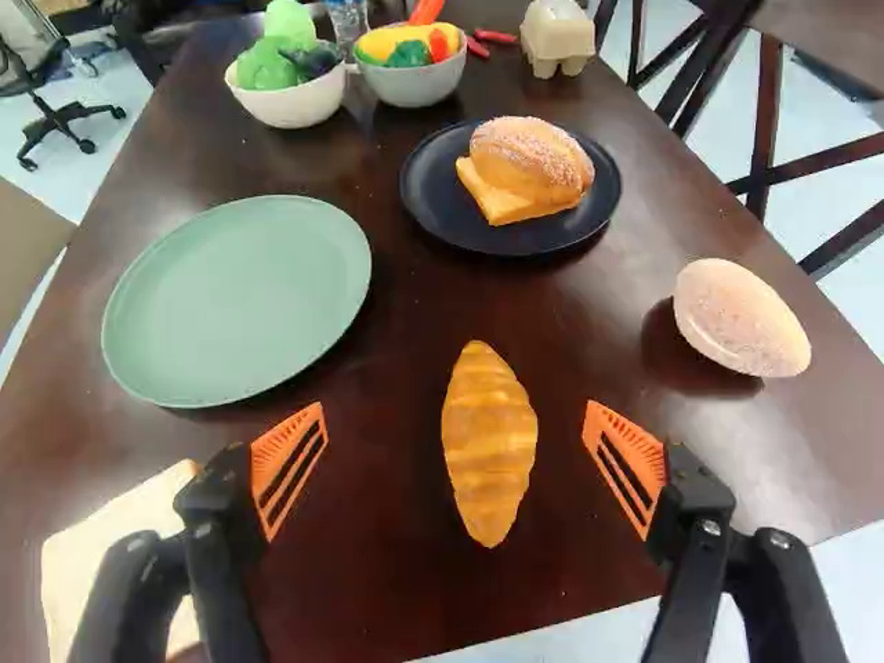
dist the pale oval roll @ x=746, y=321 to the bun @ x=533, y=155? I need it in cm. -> Approximately 22.4 cm
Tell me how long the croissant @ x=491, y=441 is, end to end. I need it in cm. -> Approximately 13.6 cm
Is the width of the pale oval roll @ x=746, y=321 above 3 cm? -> Yes
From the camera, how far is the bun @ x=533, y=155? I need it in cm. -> Approximately 30.4 cm
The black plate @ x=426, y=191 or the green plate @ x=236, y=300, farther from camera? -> The black plate
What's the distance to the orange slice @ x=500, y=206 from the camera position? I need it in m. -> Approximately 0.347 m
